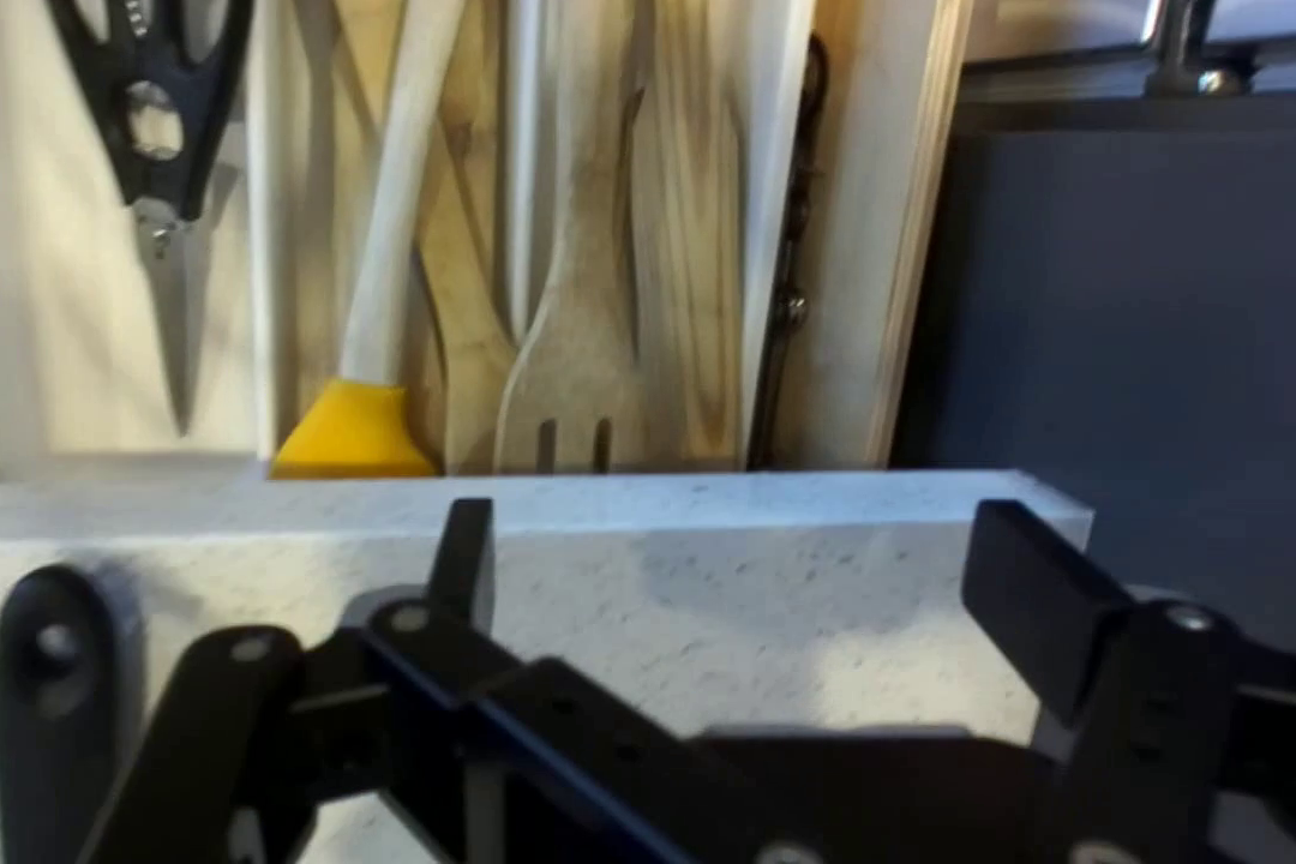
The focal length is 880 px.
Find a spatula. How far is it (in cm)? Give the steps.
Location: (684, 187)
Edges: (633, 236), (738, 234)
Span in pixels = sqrt((738 - 633)^2 + (236 - 234)^2) = 105 px
Real span ≈ 4.2 cm
Distance = focal length * real span / span in pixels = 880 * 4.2 / 105 = 35.2 cm
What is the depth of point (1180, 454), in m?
0.247
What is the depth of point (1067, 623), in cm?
12.9
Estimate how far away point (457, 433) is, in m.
0.322
